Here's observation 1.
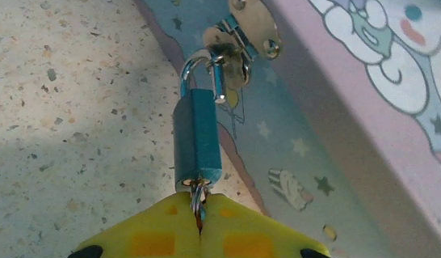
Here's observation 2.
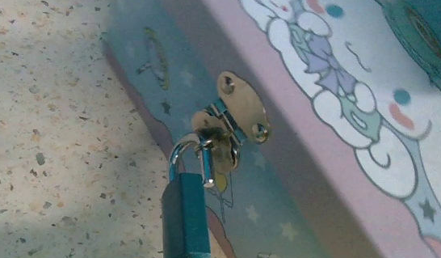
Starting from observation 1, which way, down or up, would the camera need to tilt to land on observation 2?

Up

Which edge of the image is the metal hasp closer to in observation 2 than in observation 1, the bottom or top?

Bottom

